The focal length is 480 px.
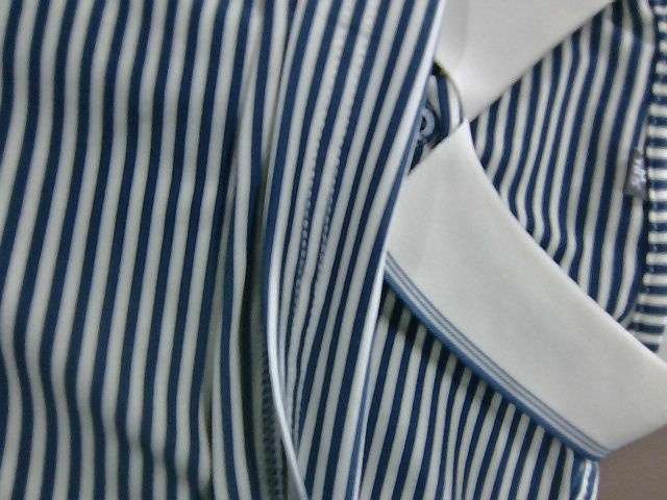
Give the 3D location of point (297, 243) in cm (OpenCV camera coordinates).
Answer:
(-1.1, -0.1, 13.5)

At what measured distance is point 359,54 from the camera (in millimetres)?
134

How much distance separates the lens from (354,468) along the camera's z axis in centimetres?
13.7

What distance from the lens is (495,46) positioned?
0.148 metres

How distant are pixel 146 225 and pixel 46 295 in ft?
0.102

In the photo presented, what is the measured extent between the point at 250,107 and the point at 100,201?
48 millimetres

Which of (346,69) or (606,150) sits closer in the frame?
(346,69)

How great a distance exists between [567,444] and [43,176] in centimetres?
17.7

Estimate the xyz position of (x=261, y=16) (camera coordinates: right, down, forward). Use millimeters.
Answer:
(-20, -63, 131)

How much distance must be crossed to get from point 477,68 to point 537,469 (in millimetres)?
131

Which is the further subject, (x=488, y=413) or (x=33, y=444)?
(x=488, y=413)

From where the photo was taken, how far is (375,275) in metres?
0.135

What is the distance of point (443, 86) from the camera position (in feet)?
0.477

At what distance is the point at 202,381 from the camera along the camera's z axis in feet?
0.450

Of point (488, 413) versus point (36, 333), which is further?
point (488, 413)

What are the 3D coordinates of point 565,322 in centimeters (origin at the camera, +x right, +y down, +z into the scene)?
(7.4, 2.4, 15.5)

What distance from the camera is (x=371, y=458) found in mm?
150

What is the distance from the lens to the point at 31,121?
12.5 cm

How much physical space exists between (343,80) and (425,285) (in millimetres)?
65

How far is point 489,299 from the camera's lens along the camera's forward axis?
15.1cm
